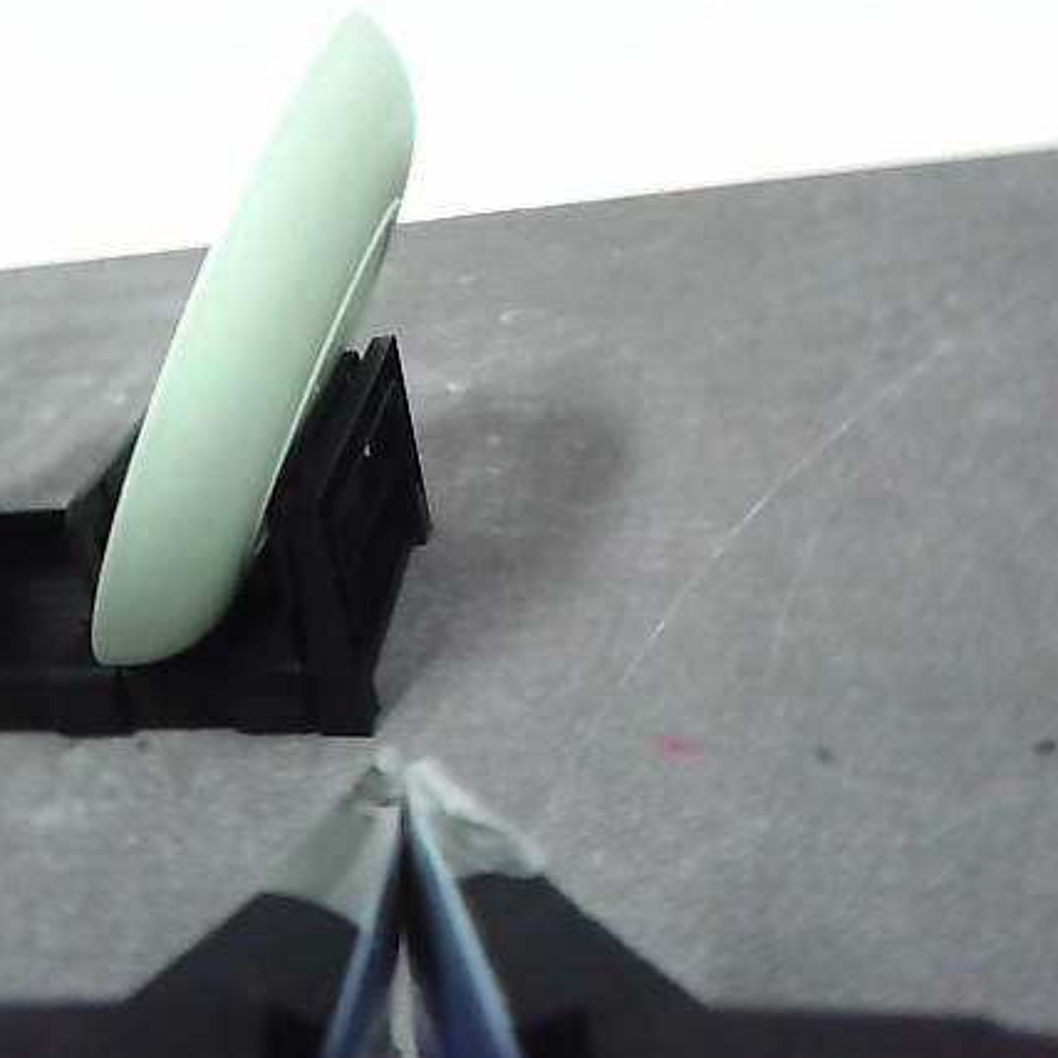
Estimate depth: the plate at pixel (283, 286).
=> It's about 24.5 centimeters away.
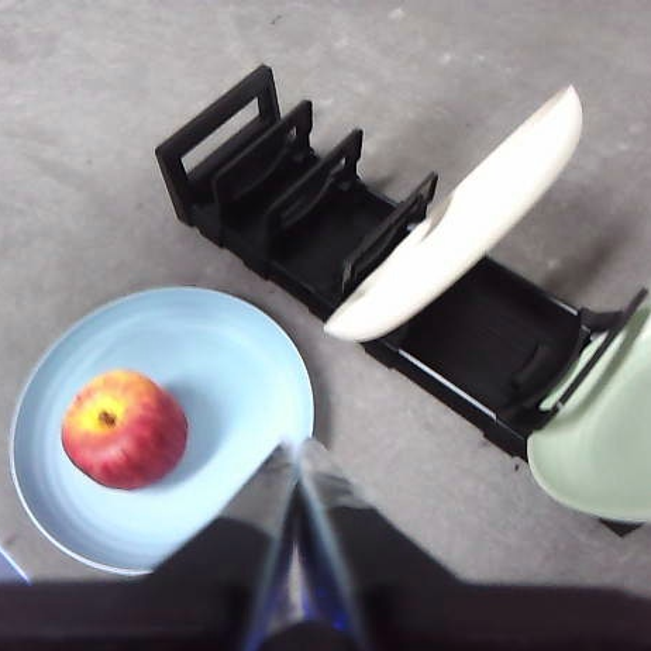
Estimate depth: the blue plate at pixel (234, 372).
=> It's about 45.0 centimeters away.
